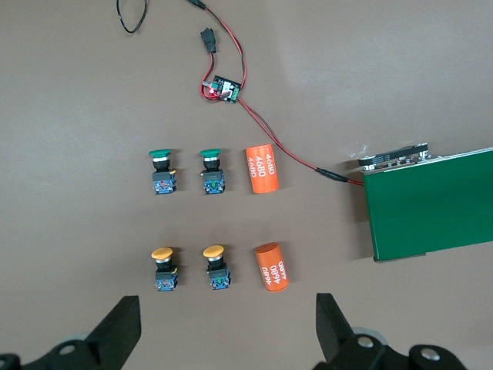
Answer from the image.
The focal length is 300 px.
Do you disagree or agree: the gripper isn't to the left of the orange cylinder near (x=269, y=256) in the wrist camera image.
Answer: disagree
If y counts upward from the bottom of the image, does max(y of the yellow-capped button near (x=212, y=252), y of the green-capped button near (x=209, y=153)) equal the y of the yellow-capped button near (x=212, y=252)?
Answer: no
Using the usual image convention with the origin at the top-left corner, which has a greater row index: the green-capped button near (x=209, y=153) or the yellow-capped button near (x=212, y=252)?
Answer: the yellow-capped button
